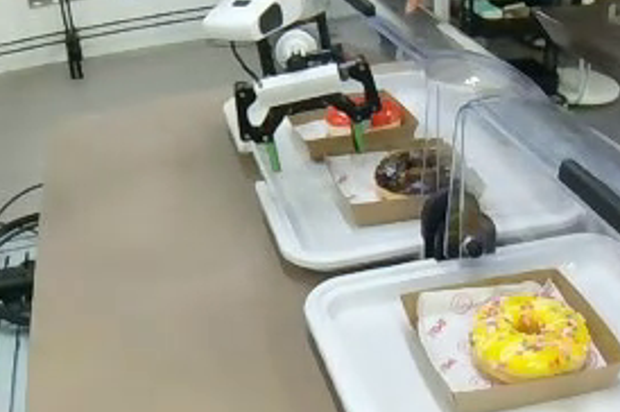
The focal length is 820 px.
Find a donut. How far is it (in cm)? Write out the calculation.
Position in the image: (528, 336)
Opposite edges: (471, 338), (589, 338)
Apparent size = 589 - 471 = 118 px
True size ≈ 9.2 cm
Depth = focal length * true size / apparent size = 820 * 9.2 / 118 = 63.9 cm
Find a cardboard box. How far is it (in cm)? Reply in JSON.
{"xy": [503, 397], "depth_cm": 57.1}
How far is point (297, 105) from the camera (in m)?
0.787
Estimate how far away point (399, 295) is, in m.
0.693
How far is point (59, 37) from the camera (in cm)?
414.2
